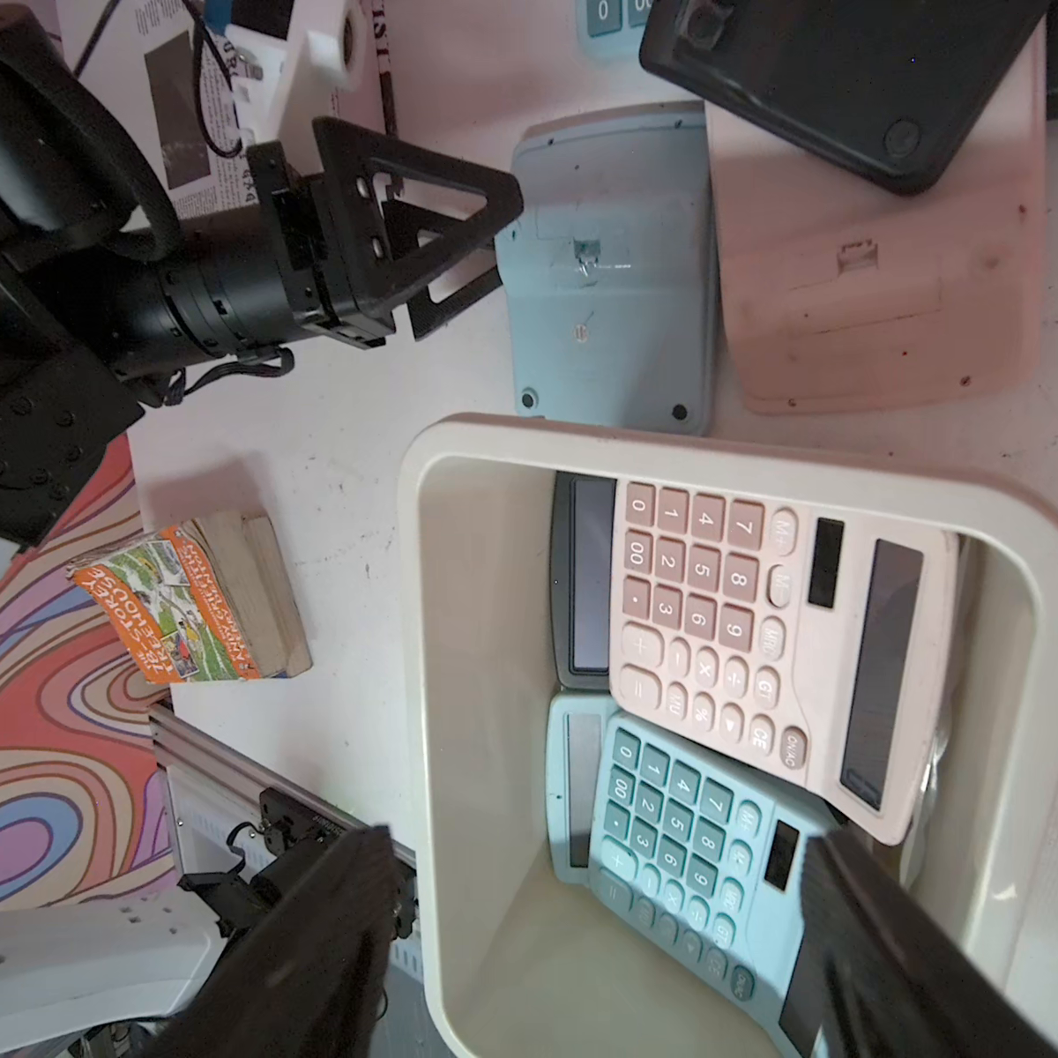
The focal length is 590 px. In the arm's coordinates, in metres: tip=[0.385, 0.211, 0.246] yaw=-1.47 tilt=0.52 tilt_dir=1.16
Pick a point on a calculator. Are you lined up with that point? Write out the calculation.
Calculator: pixel (782, 611)
Where the gripper would land: (798, 581)
Error right in the picture ≈ -0.005 m
Error up in the picture ≈ -0.013 m
Picture right, in the arm's axes = (cos(yaw), sin(yaw)) = (cos(-1.47), sin(-1.47)) = (0.101, -0.995)
Picture up, in the arm's axes = (-sin(yaw), cos(yaw)) = (0.995, 0.101)
Move = error right × picture right + error up × picture up = -0.005 × (0.101, -0.995) + (-0.013) × (0.995, 0.101) = (-0.013, 0.004) m
Target = tip + move = (0.385, 0.211) + (-0.013, 0.004) = (0.372, 0.215) m
Length of the move = √((-0.013)² + 0.004²) = 0.014 m
Lined up (within 0.02 m)? 0.014 < 0.02, so yes
